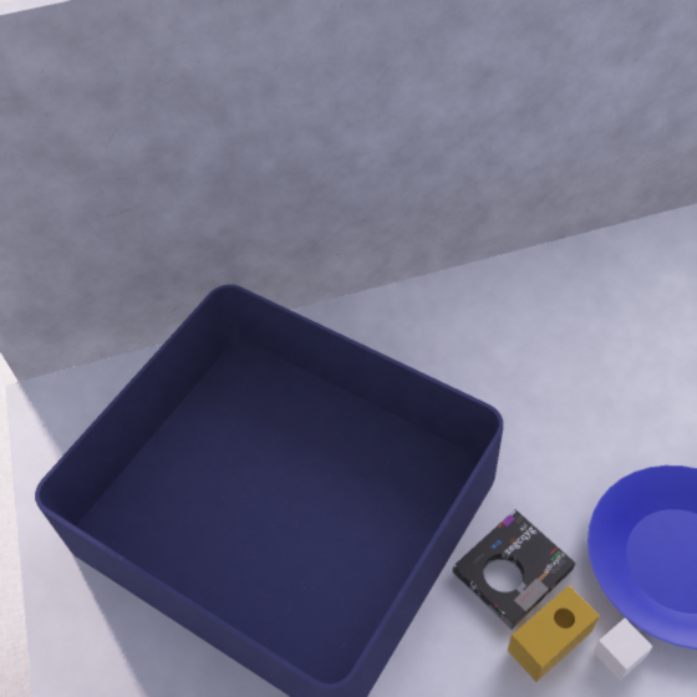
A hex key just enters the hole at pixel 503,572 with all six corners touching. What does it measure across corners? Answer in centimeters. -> Approx. 4.3cm
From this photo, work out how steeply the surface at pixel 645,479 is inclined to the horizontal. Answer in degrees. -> Approx. 30 degrees
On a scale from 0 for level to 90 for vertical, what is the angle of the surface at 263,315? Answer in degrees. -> Approx. 90 degrees
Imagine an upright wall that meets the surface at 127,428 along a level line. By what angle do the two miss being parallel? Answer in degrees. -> Approx. 0 degrees
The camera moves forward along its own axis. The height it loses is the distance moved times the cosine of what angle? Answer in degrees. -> Approx. 36 degrees
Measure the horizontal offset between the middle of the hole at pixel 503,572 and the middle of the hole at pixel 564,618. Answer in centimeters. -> Approx. 8.1cm
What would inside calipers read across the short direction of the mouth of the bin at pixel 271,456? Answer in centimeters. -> Approx. 33.7cm
